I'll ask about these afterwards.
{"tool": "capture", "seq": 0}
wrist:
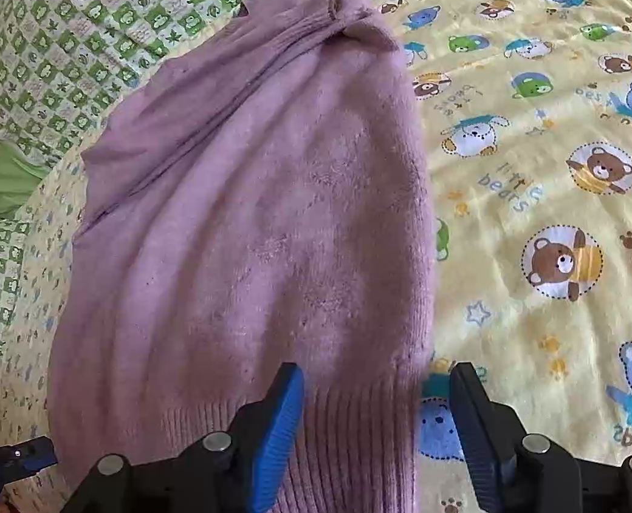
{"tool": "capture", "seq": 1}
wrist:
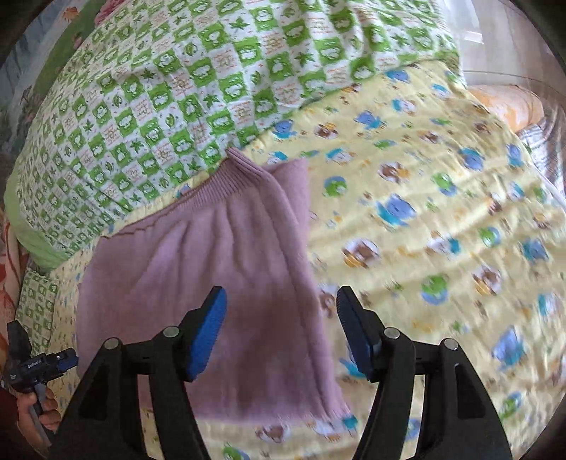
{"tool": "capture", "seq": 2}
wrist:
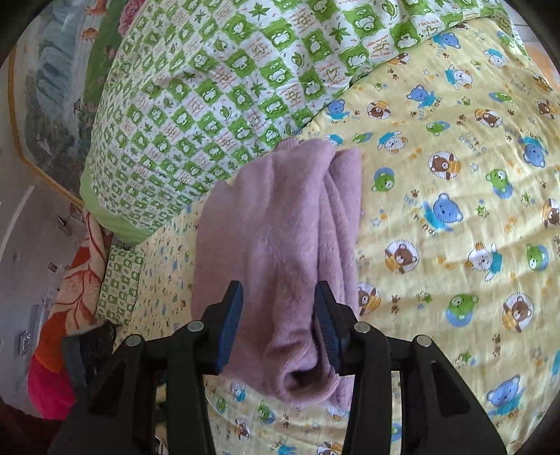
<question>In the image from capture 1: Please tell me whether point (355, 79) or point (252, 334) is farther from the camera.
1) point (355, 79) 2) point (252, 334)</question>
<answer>1</answer>
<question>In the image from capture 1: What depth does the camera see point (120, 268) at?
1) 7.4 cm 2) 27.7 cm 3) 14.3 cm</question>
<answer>2</answer>
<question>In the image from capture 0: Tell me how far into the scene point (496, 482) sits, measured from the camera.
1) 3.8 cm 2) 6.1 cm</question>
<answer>2</answer>
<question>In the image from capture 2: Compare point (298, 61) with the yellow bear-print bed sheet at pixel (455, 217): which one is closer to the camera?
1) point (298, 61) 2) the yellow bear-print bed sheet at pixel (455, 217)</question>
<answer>2</answer>
